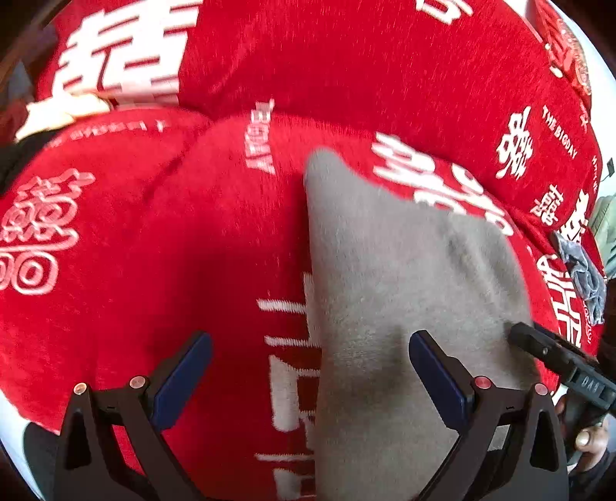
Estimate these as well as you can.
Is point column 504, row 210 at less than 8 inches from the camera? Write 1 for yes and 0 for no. 0
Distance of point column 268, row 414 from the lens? Its depth is about 5.3 inches.
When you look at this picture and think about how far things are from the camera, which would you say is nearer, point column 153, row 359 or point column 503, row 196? Point column 153, row 359, I think.
